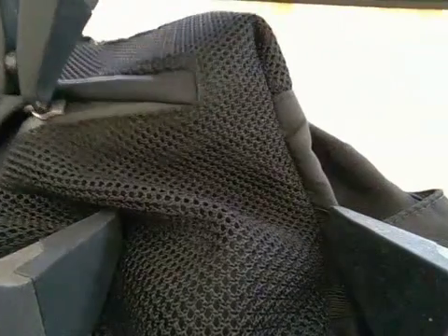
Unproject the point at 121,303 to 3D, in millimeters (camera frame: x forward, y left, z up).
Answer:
(83, 29, -39)

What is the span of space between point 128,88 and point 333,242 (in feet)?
0.28

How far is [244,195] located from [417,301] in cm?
5.0

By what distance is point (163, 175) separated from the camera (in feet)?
0.31

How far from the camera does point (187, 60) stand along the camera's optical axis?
10.6cm

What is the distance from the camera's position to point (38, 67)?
0.10 m

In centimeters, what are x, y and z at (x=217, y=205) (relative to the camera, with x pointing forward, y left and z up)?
(8.9, 0.2, -1.1)

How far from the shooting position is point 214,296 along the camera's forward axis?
80 mm

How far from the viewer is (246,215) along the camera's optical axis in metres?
0.09

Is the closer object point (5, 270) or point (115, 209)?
point (5, 270)

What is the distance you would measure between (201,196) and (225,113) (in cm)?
2.9

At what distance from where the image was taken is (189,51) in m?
0.11

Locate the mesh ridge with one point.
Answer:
(215, 279)

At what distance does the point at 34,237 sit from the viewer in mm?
82

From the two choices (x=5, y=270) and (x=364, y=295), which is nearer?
(x=5, y=270)

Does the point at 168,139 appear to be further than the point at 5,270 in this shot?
Yes

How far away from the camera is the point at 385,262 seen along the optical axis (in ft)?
0.26

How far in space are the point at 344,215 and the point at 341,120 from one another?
16.0 cm
